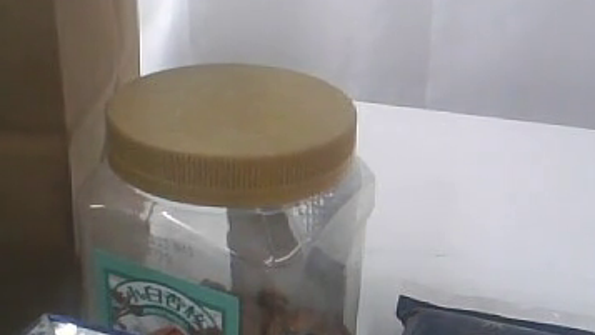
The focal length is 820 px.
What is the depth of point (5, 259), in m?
0.35
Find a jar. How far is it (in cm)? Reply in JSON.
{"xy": [225, 205], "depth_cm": 27.5}
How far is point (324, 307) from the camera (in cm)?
31.4
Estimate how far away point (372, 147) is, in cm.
67.3
